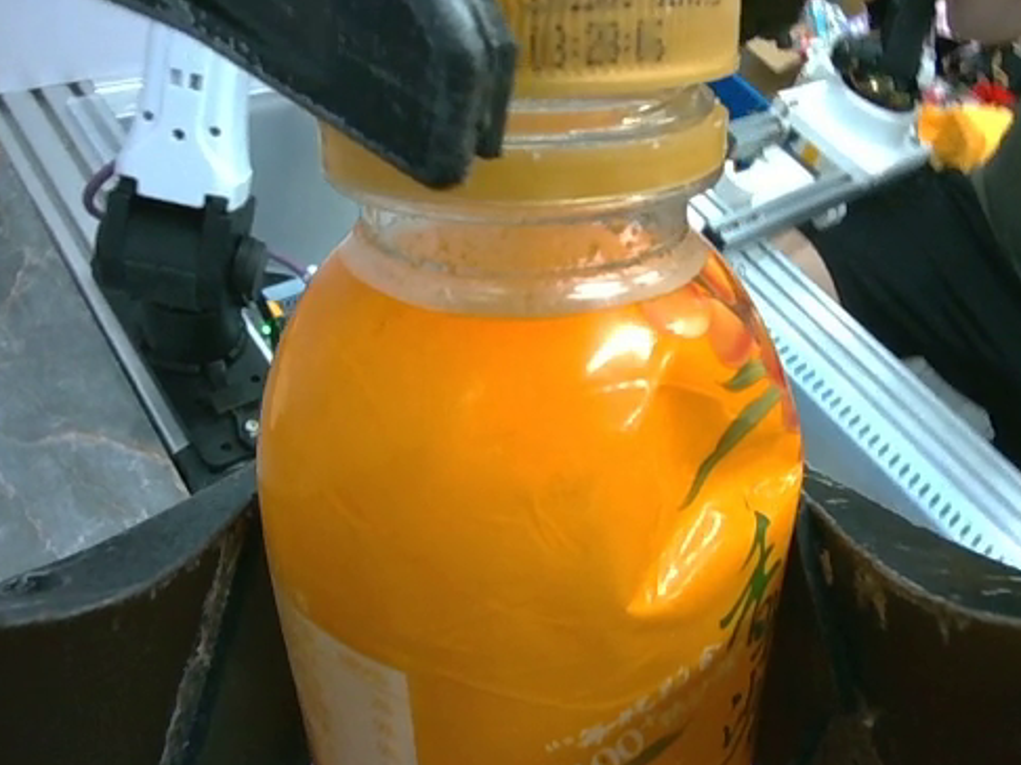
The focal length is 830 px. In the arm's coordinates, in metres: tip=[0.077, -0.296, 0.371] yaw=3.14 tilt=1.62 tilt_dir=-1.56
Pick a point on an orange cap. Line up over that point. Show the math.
Orange cap: pixel (606, 3)
Spot straight below the gripper: (534, 422)
Gap right in the image ≈ -0.016 m (measured in the arm's xy plane; from this camera angle, the point appears right of the landing spot)
Gap up in the image ≈ -0.024 m (measured in the arm's xy plane; from this camera angle, the point appears above the landing spot)
Image right, in the arm's axes = (cos(yaw), sin(yaw)) = (cos(3.14), sin(3.14)) = (-1.000, 0.002)
Image up, in the arm's axes = (-sin(yaw), cos(yaw)) = (-0.002, -1.000)
Move = gap right × image right + gap up × image up = -0.016 × (-1.000, 0.002) + (-0.024) × (-0.002, -1.000) = (0.016, 0.024) m
Goal = tip + move = (0.077, -0.296) + (0.016, 0.024) = (0.093, -0.272) m
Length of the move = √(0.016² + 0.024²) = 0.029 m
Lined up before the move (within 0.02 m)? 0.029 ≥ 0.02, so no
